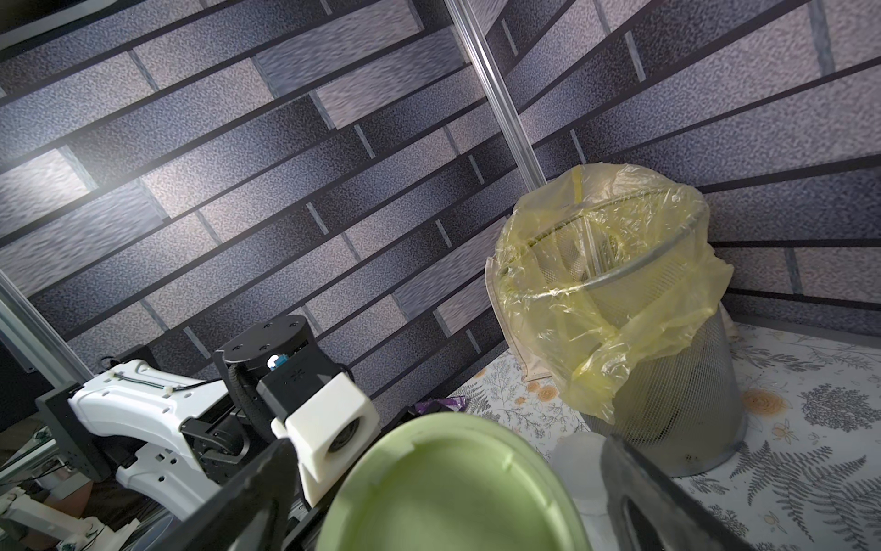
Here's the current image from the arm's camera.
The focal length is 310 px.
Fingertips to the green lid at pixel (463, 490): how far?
1.7 centimetres
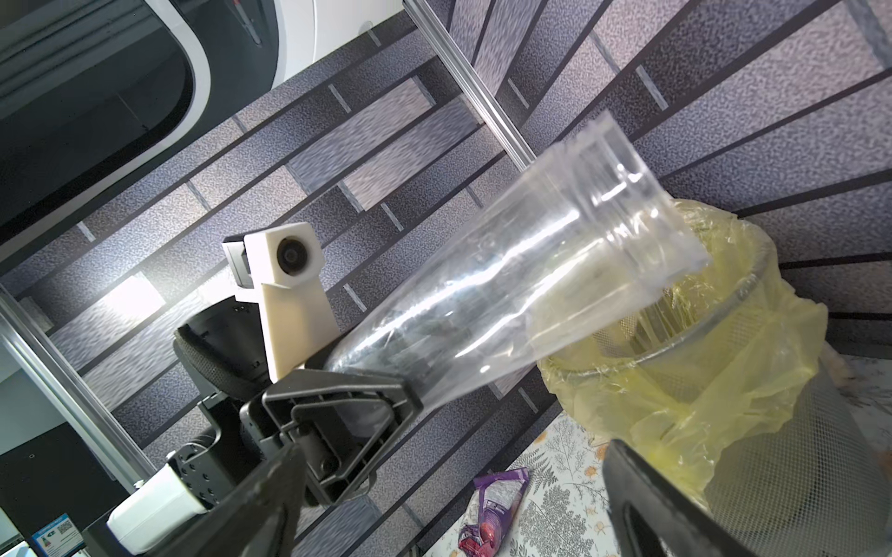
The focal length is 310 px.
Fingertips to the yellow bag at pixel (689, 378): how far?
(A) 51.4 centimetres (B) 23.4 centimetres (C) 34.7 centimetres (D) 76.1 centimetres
B
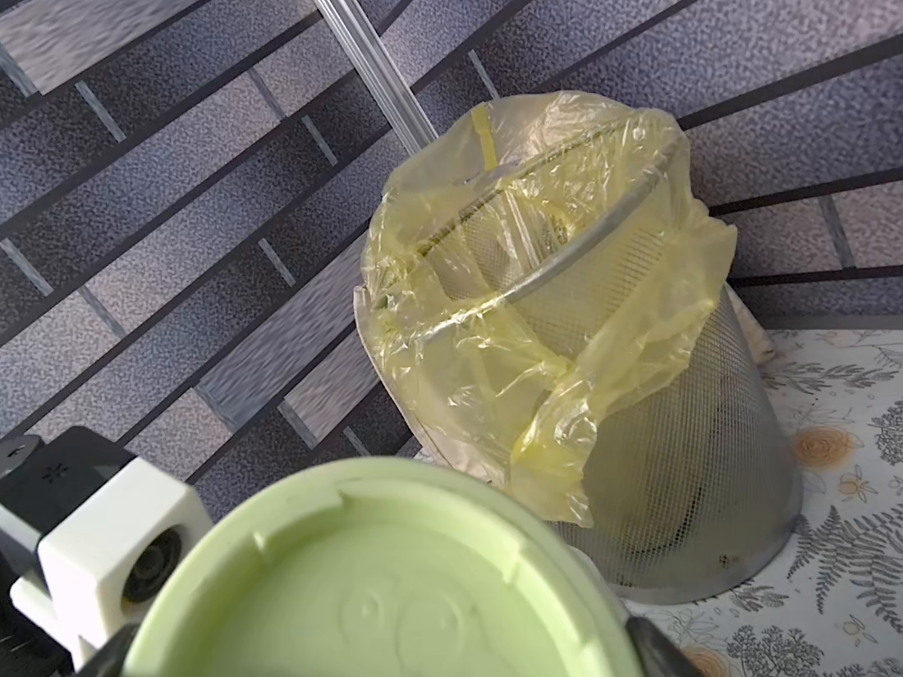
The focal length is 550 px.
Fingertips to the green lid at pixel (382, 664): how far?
0.9 centimetres
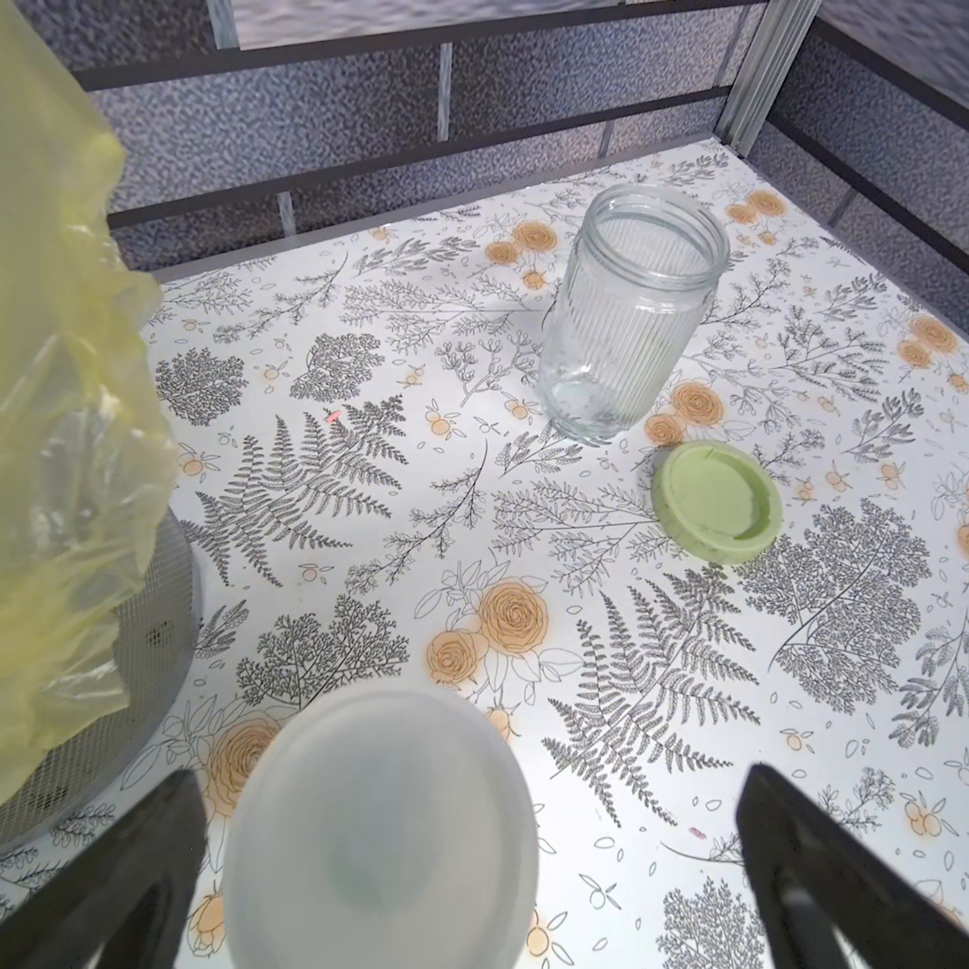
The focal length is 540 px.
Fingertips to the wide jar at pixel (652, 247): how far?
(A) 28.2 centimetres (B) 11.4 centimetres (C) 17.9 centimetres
A
